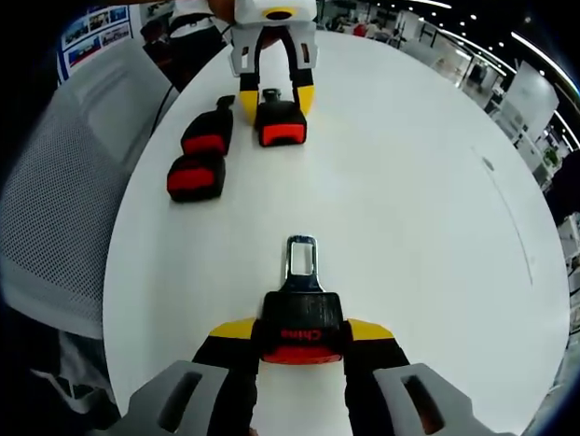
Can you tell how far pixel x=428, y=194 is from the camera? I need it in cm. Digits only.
18.9

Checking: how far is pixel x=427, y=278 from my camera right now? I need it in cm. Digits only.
14.2

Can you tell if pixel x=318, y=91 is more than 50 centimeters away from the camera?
No.

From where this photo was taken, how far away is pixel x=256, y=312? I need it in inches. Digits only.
5.1

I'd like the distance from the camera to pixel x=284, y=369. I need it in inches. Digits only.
4.3

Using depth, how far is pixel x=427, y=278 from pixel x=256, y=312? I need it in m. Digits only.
0.149

